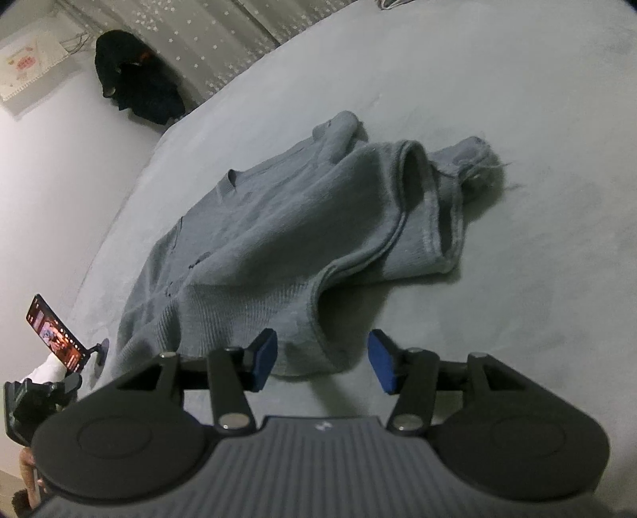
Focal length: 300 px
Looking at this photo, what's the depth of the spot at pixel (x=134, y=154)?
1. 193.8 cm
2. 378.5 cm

1

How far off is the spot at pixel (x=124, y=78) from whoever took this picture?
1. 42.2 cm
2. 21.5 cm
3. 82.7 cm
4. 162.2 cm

4

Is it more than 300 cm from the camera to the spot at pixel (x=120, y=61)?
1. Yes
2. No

2

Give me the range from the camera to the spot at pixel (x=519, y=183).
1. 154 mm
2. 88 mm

1

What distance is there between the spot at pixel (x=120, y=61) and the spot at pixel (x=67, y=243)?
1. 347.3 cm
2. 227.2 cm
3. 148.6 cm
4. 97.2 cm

3

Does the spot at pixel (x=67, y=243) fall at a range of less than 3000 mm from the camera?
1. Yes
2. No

1

